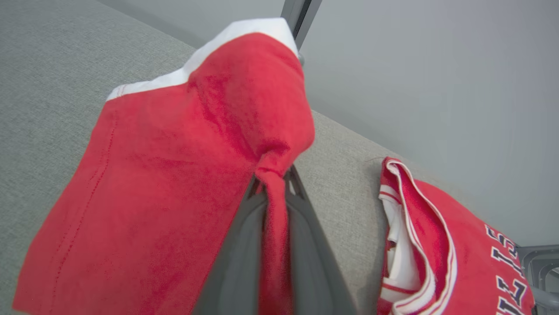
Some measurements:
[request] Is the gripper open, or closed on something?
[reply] It looks closed, pinching a fold of the red cloth.
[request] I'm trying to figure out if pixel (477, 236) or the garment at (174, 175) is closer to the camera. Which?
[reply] The garment at (174, 175).
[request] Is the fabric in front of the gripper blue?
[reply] No, it's red and white.
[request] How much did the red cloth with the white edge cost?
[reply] Can't tell from the photo.
